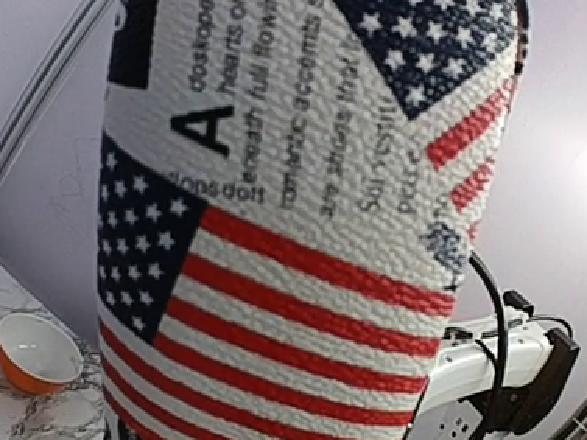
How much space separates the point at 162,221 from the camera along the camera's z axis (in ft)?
0.226

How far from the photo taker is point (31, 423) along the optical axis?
20.54 inches

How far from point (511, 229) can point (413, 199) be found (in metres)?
0.715

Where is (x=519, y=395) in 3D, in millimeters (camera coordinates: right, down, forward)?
(210, 162, 440)

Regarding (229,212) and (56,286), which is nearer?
(229,212)

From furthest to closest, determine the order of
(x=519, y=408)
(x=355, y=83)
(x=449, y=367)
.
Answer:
(x=519, y=408)
(x=449, y=367)
(x=355, y=83)

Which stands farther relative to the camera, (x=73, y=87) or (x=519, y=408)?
(x=73, y=87)

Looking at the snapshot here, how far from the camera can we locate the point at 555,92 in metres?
0.688

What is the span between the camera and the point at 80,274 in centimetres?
80.5

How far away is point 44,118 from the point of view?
0.789m

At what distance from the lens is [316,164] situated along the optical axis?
0.211 ft

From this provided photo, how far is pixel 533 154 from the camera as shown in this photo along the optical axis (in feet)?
2.300

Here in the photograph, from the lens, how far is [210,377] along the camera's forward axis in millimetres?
77

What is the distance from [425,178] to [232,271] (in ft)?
0.092

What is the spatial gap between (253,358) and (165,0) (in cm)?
5.0

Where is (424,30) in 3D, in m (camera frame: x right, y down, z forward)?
(0.016, -0.023, 0.060)

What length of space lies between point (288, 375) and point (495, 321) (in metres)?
0.396

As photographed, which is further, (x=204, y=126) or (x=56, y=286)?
(x=56, y=286)

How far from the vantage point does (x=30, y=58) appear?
71.4cm

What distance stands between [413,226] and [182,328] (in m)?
0.036

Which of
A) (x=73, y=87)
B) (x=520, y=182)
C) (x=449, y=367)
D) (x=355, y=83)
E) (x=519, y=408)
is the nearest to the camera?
(x=355, y=83)

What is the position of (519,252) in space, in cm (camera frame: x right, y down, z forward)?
(32.8, 4.7, 71.6)
